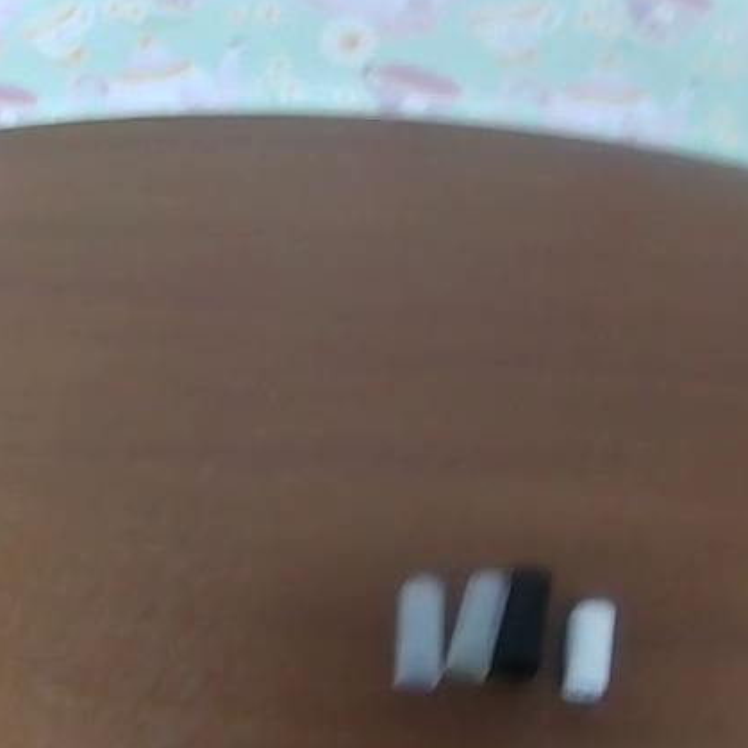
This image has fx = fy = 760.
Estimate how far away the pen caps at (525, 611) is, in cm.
27.5
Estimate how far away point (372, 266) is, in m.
0.374
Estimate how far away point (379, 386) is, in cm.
33.0
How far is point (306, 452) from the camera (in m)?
0.306
